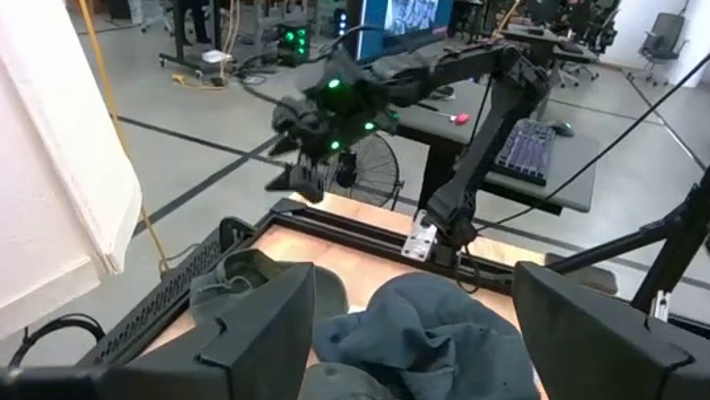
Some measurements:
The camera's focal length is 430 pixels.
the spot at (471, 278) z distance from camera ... 0.815 m.
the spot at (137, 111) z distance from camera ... 3.512 m.
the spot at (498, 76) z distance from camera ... 0.679 m.
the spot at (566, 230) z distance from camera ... 2.701 m.
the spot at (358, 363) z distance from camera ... 0.373 m.
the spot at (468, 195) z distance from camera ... 0.779 m.
